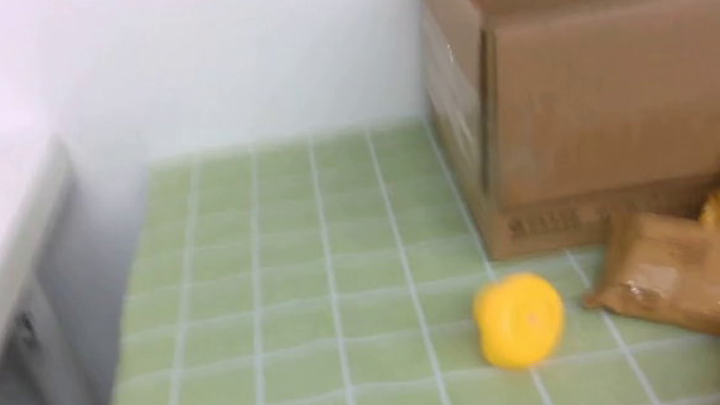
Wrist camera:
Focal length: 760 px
Give me the depth of the brown packet. Tell me briefly.
The distance between the lens and the brown packet is 0.385 m.

Give me the depth of the yellow toy duck. Tell me briefly.
The distance between the lens and the yellow toy duck is 0.371 m.

What width must the gripper clear to close on the yellow toy duck? Tell me briefly.
The yellow toy duck measures 0.043 m across.

